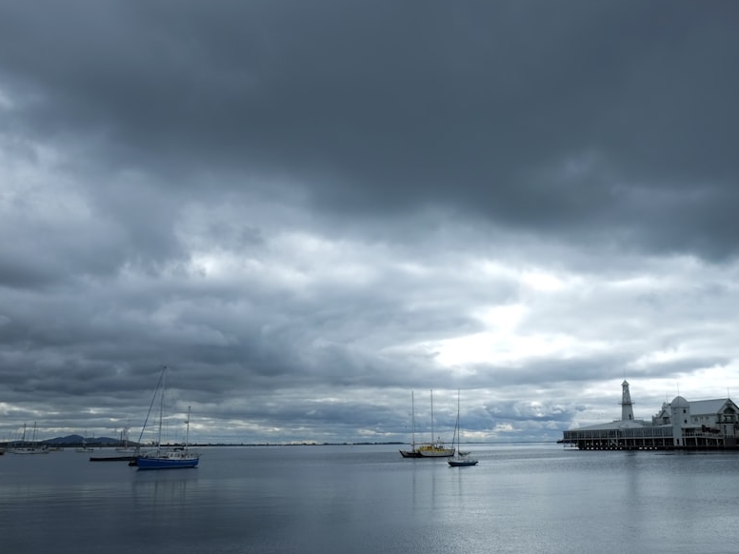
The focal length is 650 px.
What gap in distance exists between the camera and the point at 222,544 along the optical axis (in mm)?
43793

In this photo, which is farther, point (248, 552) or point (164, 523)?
point (164, 523)

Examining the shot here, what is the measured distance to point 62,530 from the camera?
50899mm

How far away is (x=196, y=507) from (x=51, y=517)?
12699mm

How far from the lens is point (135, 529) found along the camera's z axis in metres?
51.2

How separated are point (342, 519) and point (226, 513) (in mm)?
11857

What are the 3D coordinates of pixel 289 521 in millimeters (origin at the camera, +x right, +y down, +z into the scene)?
(-6539, 20179, 54756)

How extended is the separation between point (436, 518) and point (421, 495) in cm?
2321

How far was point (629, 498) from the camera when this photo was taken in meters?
67.4

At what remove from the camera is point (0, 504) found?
72.0 meters

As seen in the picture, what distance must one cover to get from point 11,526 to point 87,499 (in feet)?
82.3

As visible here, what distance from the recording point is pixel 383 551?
4046 centimetres

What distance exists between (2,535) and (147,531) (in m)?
9.89

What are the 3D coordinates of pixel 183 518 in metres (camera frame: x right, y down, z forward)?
(-15.85, 20.75, 57.55)

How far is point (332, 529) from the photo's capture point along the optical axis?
49607 mm

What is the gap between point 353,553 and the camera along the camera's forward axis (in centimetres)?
3994

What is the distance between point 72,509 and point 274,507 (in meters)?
19.5

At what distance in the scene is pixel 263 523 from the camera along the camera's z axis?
176 ft

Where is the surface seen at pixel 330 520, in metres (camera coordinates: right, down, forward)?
(-3.12, 20.25, 54.95)

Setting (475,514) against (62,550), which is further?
(475,514)
